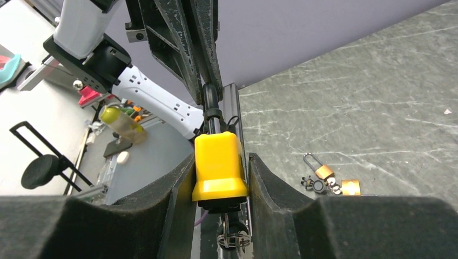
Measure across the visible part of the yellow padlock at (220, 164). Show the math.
Real span ≈ 4.2 cm
Endpoints: (220, 133), (220, 212)
Apparent span = 212 - 133 = 79 px
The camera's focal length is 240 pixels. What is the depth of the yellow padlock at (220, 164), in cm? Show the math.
Depth = focal length · real span / apparent span = 240 · 4.2 / 79 = 12.8 cm
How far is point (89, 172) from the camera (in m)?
2.422
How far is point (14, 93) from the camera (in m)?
2.355
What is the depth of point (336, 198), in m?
0.034
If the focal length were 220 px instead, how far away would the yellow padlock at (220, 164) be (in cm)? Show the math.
Depth = focal length · real span / apparent span = 220 · 4.2 / 79 = 11.7 cm
